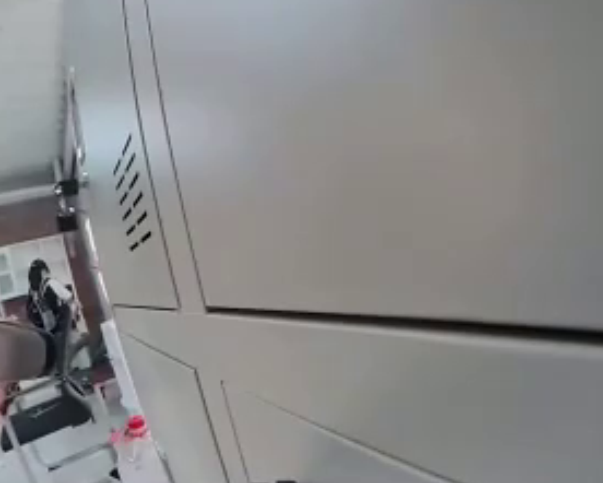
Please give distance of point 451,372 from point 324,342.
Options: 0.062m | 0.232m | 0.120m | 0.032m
0.032m
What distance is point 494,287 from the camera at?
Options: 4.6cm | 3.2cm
4.6cm
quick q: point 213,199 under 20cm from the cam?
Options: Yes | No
Yes
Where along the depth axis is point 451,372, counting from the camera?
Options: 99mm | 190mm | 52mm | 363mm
52mm
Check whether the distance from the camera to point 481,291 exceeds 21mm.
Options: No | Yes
Yes
